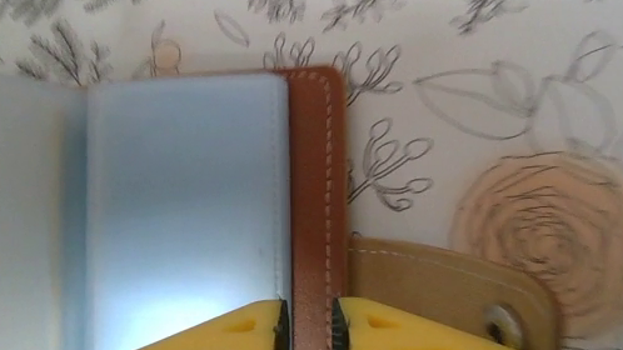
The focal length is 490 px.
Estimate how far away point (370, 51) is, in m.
0.117
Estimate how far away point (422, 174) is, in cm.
11.1
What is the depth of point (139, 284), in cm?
12.2
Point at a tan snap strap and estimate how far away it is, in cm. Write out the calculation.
Position in the image: (439, 274)
Opposite edges: (348, 252), (560, 327)
Size in the image = sqrt((560 - 348)^2 + (327 - 252)^2) = 225 px
True size ≈ 4.6 cm
Depth = focal length * true size / size in the image = 490 * 4.6 / 225 = 10.0 cm
